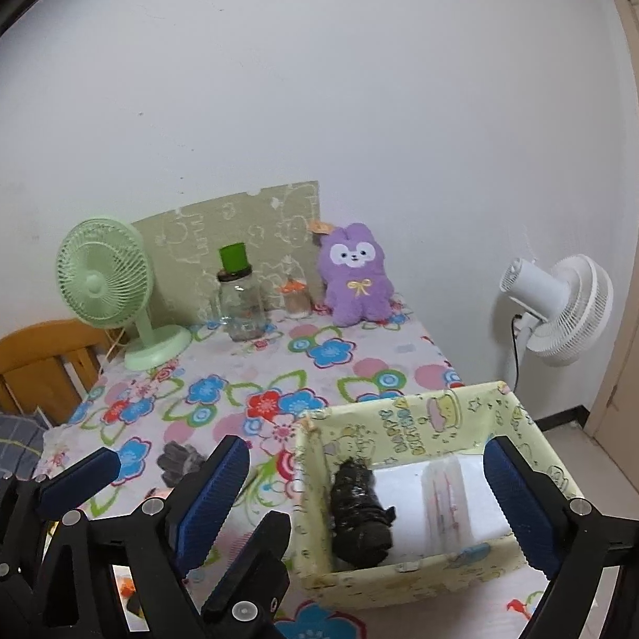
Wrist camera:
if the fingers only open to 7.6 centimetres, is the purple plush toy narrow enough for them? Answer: No
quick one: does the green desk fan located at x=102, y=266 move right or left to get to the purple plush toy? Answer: Right
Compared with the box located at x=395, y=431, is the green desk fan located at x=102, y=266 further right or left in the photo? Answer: Left
